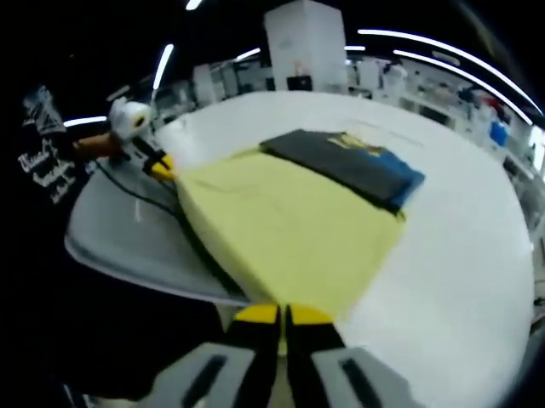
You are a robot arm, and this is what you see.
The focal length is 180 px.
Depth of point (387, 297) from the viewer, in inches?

5.6 inches

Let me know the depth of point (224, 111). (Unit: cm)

95.3 centimetres

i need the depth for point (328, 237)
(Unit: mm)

172 millimetres

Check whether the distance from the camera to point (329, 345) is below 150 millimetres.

Yes

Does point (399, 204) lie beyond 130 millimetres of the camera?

Yes

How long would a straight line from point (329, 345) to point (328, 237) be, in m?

0.119 metres

